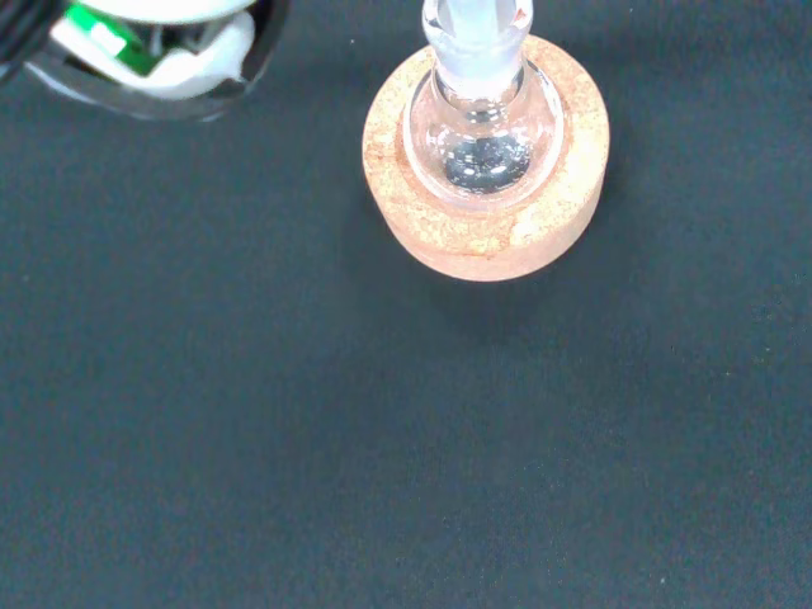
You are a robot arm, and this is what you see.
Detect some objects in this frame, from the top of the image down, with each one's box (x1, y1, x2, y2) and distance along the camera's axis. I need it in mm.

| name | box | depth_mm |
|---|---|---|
| clear glass flask | [403, 0, 565, 211] | 229 |
| round cork ring | [363, 37, 610, 282] | 238 |

